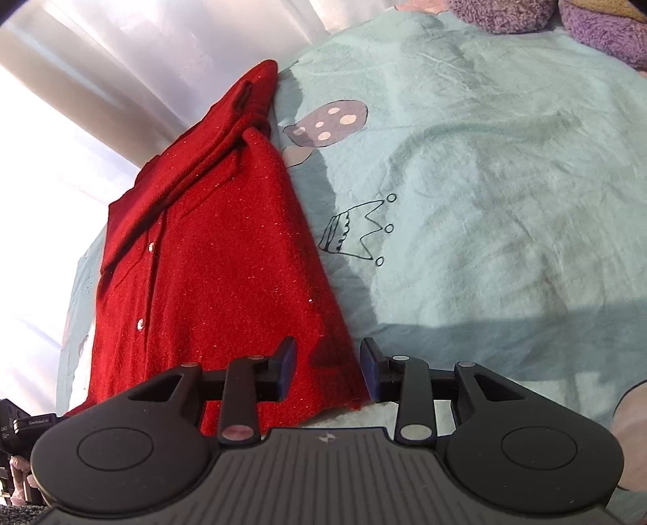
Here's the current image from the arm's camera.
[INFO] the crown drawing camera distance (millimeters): 208
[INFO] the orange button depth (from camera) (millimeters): no orange button in this image
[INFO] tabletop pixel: no tabletop in this image
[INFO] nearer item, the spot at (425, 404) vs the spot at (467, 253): spot at (425, 404)
